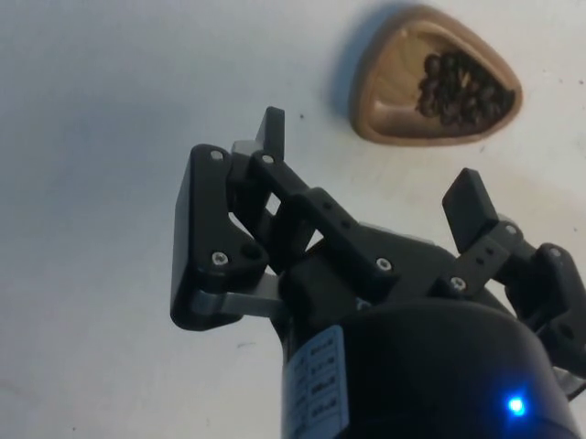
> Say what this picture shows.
It shows a black robotic gripper above a pale surface, near a small brown container of dark beans.
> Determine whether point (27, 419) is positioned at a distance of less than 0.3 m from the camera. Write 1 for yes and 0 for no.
0
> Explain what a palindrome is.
A palindrome is a word or phrase that reads the same forwards and backwards, such as "level".
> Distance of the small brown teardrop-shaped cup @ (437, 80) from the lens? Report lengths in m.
0.313
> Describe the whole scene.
A black robotic gripper reaches over a pale, mostly bare surface, with a small blue light glowing near the bottom right. Near the top right sits a small brown container with a rounded triangular shape, holding dark beans that look like coffee beans.
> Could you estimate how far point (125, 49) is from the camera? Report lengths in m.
0.308
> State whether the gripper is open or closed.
It is open.
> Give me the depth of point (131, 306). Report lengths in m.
0.441
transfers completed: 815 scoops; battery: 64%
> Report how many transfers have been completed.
815 scoops have been transferred.
